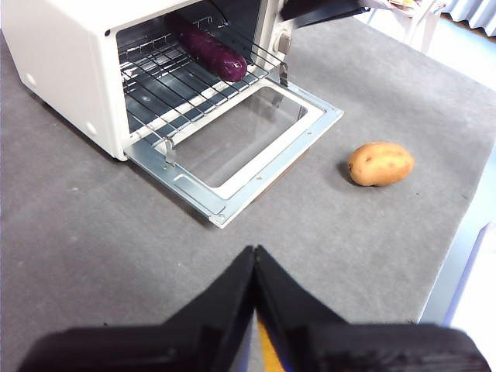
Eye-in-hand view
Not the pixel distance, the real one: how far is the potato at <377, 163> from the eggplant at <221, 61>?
26.8 cm.

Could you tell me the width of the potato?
6.0 cm.

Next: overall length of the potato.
9.2 cm.

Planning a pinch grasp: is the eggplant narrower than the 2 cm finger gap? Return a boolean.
False

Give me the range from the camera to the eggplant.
51.8 cm.

